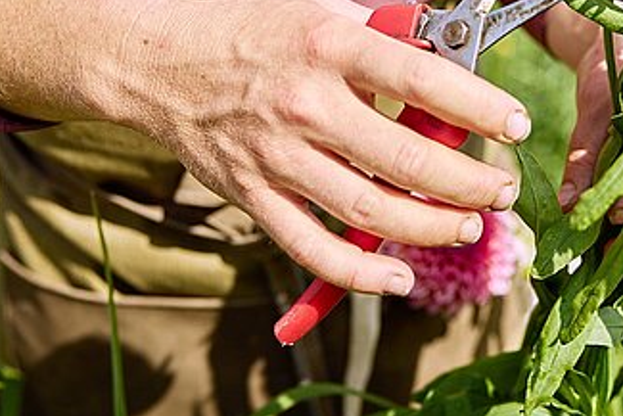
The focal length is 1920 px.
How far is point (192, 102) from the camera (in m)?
0.739
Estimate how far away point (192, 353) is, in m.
1.047
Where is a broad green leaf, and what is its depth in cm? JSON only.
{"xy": [618, 179], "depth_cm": 68.4}
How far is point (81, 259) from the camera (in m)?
1.028
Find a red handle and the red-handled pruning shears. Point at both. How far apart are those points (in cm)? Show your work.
Red handle: pixel (359, 238), depth ≈ 78.4 cm
Red-handled pruning shears: pixel (455, 46), depth ≈ 74.3 cm
Difference in the image plane ≈ 8.7 cm
Depth difference = 78.4 − 74.3 = 4.1 cm
Distance = √(difference in the image plane² + depth difference²) = √(8.7² + 4.1²) = 9.6 cm
